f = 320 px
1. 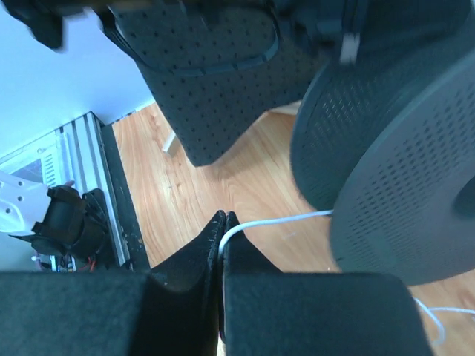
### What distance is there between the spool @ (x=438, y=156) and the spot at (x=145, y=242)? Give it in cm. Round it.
47 cm

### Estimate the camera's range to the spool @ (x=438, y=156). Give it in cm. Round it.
14 cm

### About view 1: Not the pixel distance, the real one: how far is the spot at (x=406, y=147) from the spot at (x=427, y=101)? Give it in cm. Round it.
2 cm

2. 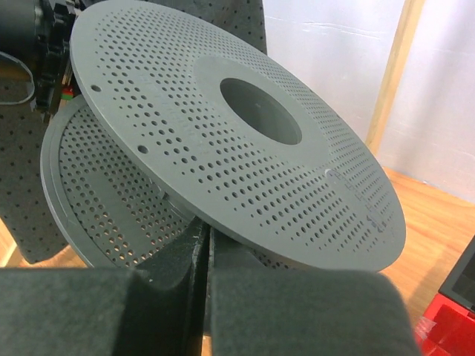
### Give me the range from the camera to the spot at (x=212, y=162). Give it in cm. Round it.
12 cm

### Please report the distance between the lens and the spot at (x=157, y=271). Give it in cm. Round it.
8 cm

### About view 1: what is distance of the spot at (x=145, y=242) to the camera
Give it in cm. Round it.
52 cm

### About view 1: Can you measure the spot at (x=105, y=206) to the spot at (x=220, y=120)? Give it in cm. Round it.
27 cm

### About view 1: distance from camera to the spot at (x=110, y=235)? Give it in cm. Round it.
54 cm

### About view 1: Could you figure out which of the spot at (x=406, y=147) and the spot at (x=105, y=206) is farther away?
the spot at (x=105, y=206)

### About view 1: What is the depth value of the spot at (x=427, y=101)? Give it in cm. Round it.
11 cm

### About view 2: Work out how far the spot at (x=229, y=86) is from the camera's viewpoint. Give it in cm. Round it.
19 cm

